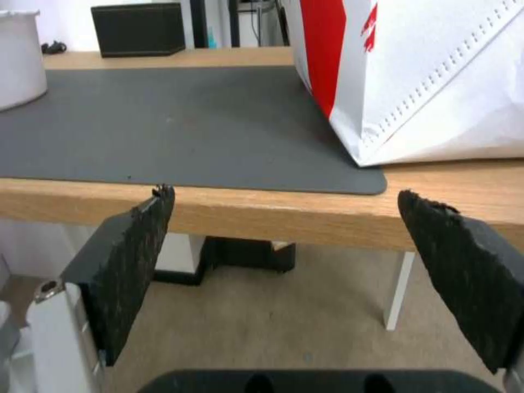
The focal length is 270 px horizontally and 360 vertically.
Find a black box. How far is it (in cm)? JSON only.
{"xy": [137, 29], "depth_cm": 70.1}
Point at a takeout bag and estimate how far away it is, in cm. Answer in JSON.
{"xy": [414, 81], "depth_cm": 19.5}
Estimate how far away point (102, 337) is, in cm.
7.6
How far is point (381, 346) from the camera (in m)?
0.982
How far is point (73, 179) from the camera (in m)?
0.243
